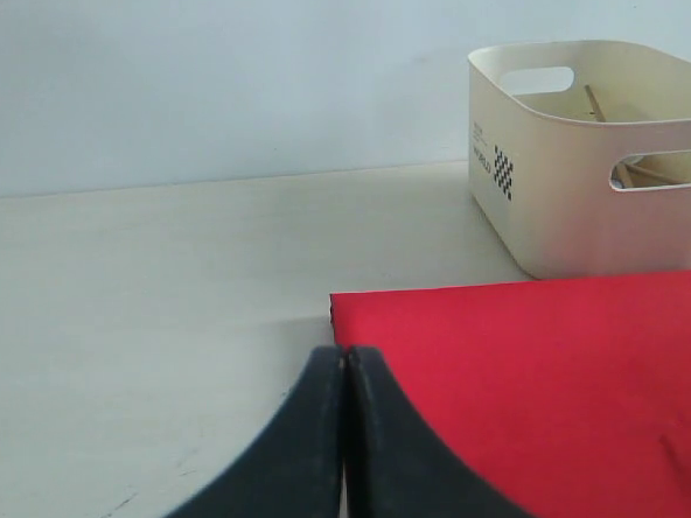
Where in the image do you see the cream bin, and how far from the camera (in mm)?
(592, 179), 409 mm

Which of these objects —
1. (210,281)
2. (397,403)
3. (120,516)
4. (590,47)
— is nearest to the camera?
(397,403)

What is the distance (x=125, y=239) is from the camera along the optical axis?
55.8 centimetres

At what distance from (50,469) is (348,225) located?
1.063 feet

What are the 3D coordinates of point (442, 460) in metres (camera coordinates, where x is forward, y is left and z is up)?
(0.077, -0.013, -0.026)

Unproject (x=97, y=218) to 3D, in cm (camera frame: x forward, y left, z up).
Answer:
(59.9, 25.7, 4.2)

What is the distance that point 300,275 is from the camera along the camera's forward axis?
19.48 inches

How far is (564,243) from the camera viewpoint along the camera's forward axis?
0.445 m

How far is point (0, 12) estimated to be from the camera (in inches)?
21.20

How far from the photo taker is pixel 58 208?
0.623 meters

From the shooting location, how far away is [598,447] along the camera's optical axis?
32.5 centimetres

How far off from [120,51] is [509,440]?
19.96 inches

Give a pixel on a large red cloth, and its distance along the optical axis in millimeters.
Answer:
(534, 378), 363 millimeters

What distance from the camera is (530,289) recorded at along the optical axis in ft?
1.405

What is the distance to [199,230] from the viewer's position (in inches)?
22.37

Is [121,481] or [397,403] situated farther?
[121,481]

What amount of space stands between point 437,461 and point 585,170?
1.232 feet

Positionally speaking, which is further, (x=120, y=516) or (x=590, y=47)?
(x=590, y=47)

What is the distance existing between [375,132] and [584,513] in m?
0.466
